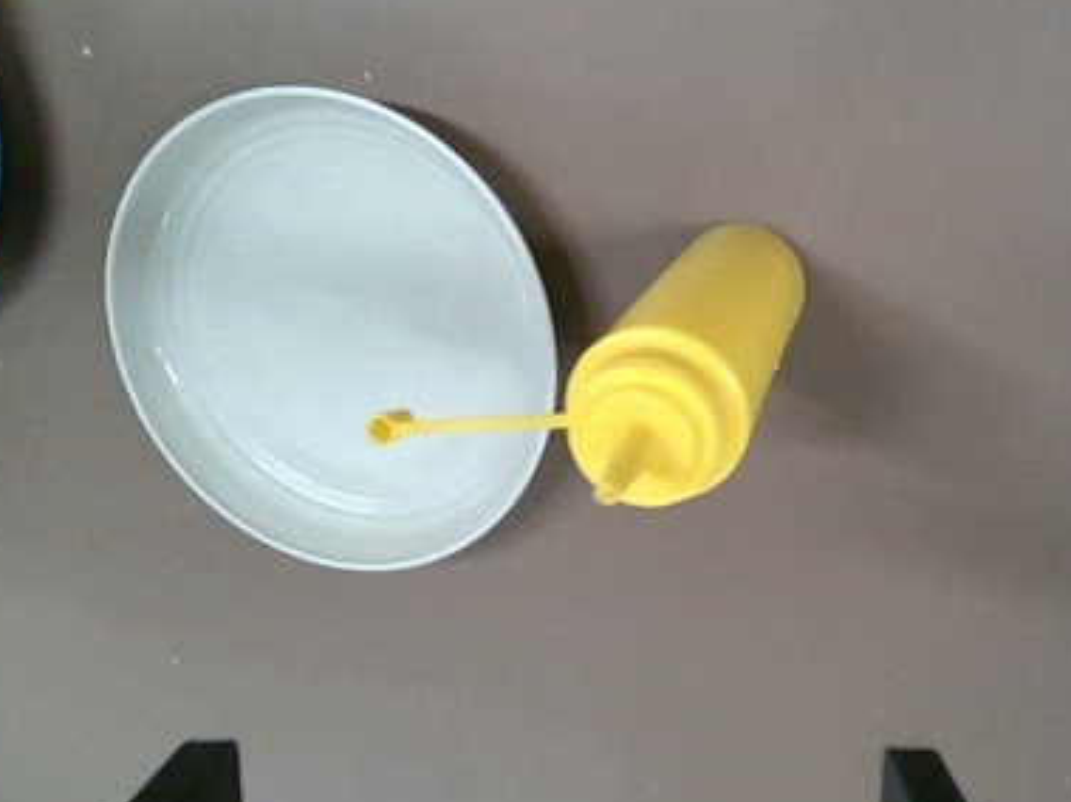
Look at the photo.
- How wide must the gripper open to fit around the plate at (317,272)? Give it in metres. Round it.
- Roughly 0.20m.
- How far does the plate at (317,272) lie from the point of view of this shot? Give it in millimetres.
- Roughly 441mm from the viewpoint.
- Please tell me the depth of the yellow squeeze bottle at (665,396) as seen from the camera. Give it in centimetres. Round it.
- It's roughly 27cm from the lens.
